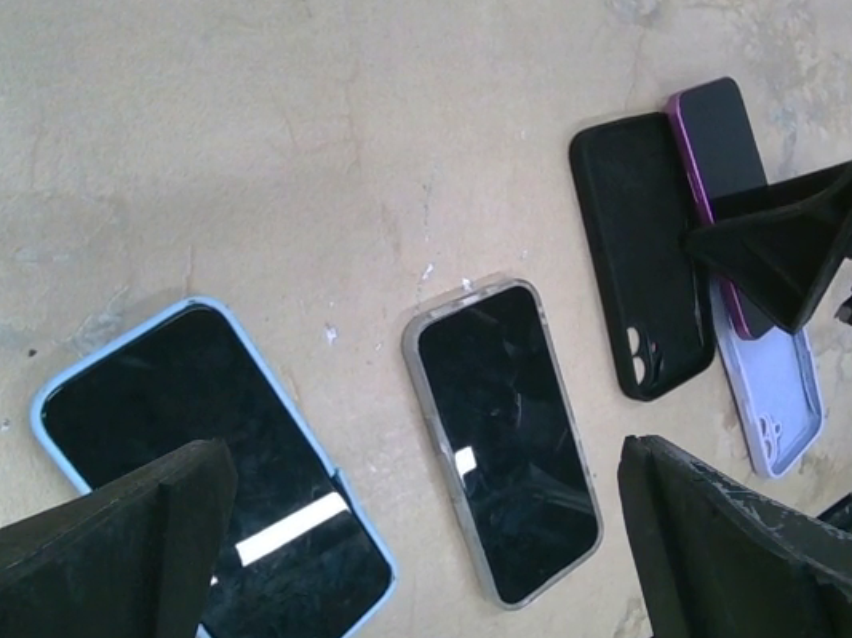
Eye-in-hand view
End to end, the black case @ (635, 200) spans about 15.2 cm.
End to end, the black phone @ (480, 349) spans about 15.1 cm.
The 3D distance between the black phone @ (480, 349) and the black case @ (635, 200) comes to 12.9 cm.
Between the black phone @ (480, 349) and the black case @ (635, 200), the one more in the foreground is the black phone.
